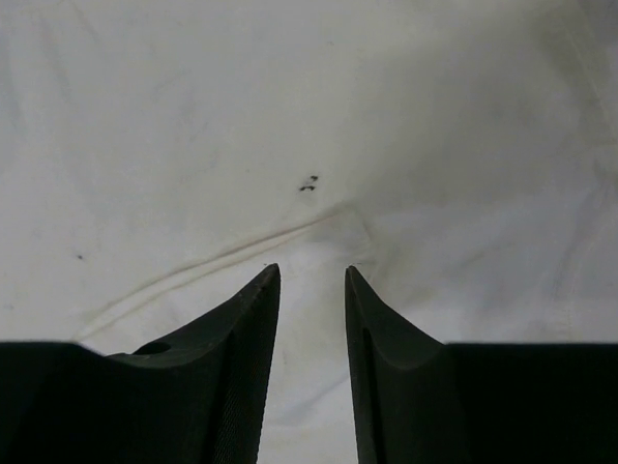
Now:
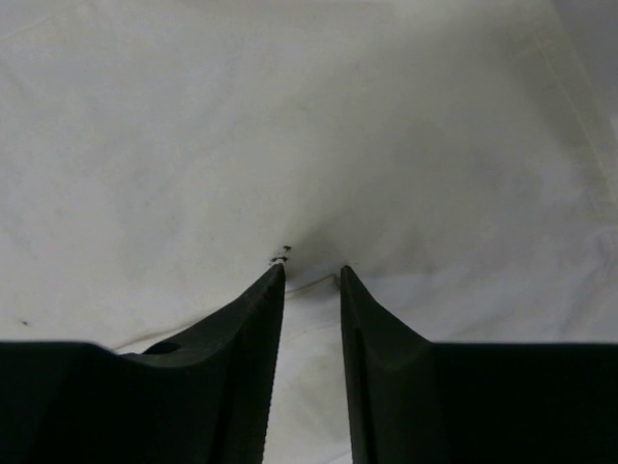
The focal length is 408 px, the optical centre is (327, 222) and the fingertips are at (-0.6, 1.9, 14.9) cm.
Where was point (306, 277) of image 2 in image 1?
[330, 206]
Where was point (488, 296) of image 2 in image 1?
[495, 222]
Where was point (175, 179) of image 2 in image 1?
[218, 115]
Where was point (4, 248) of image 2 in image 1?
[68, 184]
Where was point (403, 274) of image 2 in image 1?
[416, 207]
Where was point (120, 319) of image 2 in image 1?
[164, 251]
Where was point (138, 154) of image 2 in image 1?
[187, 92]
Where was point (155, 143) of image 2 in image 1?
[203, 81]
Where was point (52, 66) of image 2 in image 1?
[119, 12]
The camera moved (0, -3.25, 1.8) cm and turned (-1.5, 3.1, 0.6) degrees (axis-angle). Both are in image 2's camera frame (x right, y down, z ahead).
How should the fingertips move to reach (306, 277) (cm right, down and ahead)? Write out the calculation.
Match in image 1: (330, 206)
Lens distortion: small
With the camera's turn undone = (330, 206) rotated by (1.5, -3.1, -0.6) degrees = (308, 195)
Shift in y = 195 − 277 = -82 px
Pixels from centre = 195 − 222 = -27 px
Depth = (focal length × move down − pixels from centre × move ahead) ÷ shift = (408 × (-3.25) − (-27) × 1.8) ÷ (-82) = (-1326 − (-48.6)) ÷ (-82) = -1277.4 ÷ (-82) = 15.6 cm
Right of the camera = (x − centre x) × depth ÷ focal length = (306 − 327) × 15.6 ÷ 408 = -0.8 cm
Down from the camera = (y − centre y) × depth ÷ focal length = (277 − 222) × 15.6 ÷ 408 = 2.1 cm
From the fingertips = (right, down, depth) − fingertips = (-0.8, 2.1, 15.6) − (-0.6, 1.9, 14.9) = (-0.2, 0.2, 0.7) cm
Is that point where the fingertips would close? yes
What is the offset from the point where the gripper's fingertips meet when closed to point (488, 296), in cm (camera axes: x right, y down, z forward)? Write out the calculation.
Match in image 1: (495, 222)
Lens distortion: small
With the camera's turn undone = (495, 222) rotated by (1.5, -3.1, -0.6) degrees = (470, 210)
Shift in y = 210 − 296 = -86 px
Pixels from centre = 210 − 222 = -12 px
Depth = (focal length × move down − pixels from centre × move ahead) ÷ shift = (408 × (-3.25) − (-12) × 1.8) ÷ (-86) = (-1326 − (-21.6)) ÷ (-86) = -1304.4 ÷ (-86) = 15.2 cm
Right of the camera = (x − centre x) × depth ÷ focal length = (488 − 327) × 15.2 ÷ 408 = 6.0 cm
Down from the camera = (y − centre y) × depth ÷ focal length = (296 − 222) × 15.2 ÷ 408 = 2.8 cm
From the fingertips = (right, down, depth) − fingertips = (6.0, 2.8, 15.2) − (-0.6, 1.9, 14.9) = (6.6, 0.9, 0.3) cm
Is that point where the fingertips would close? no
